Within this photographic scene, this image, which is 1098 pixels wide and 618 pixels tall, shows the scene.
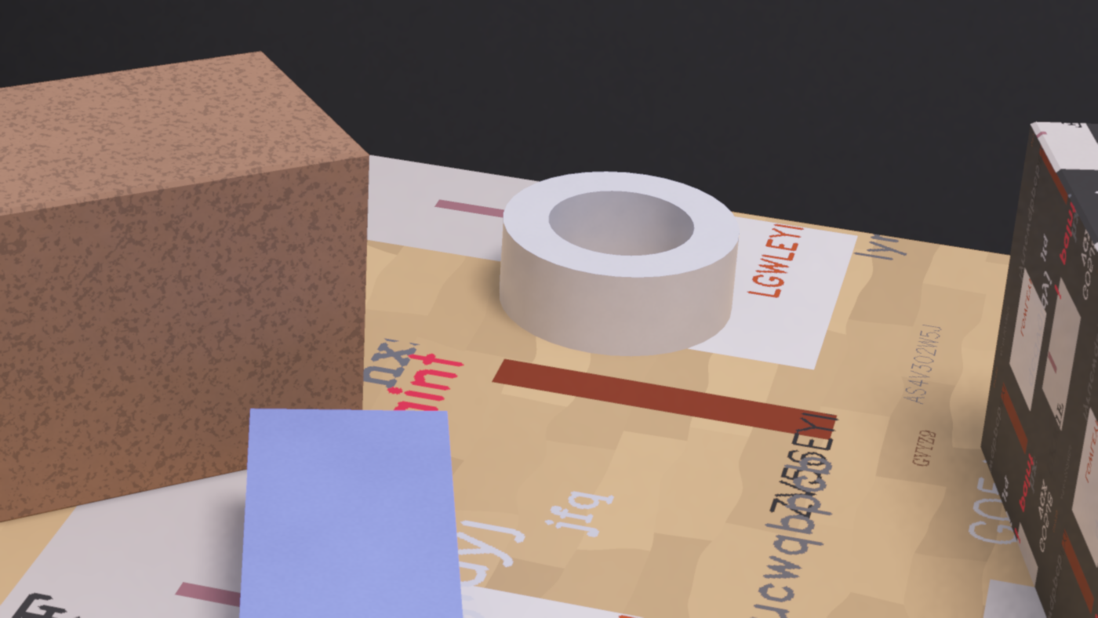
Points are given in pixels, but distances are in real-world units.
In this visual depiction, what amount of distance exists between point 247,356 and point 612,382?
0.287ft

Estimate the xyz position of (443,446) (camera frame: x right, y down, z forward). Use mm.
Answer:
(-19, 25, 484)

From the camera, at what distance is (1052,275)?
1.600 feet

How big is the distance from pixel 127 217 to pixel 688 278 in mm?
135

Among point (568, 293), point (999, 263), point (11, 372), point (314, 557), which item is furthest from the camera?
point (999, 263)

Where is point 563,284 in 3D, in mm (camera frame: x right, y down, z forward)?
(3, -5, 562)

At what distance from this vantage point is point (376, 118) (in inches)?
34.89

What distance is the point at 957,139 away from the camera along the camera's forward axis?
33.07 inches

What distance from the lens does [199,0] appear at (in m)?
0.882

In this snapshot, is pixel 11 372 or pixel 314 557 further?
pixel 11 372

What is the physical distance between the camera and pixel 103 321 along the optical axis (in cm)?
48.6

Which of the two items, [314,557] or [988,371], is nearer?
[314,557]

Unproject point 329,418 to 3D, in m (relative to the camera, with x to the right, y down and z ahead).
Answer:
(-0.041, 0.020, 0.490)

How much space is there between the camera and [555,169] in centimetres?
87.9

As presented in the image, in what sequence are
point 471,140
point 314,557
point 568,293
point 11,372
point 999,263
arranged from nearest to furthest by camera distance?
point 314,557
point 11,372
point 568,293
point 999,263
point 471,140

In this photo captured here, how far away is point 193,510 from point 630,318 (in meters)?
0.109

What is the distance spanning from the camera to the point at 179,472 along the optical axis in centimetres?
50.9

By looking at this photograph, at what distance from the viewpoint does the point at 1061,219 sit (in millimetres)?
482

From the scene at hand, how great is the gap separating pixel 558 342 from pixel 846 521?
3.37 inches

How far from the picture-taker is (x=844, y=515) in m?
0.515

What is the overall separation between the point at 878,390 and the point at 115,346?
16.5 centimetres
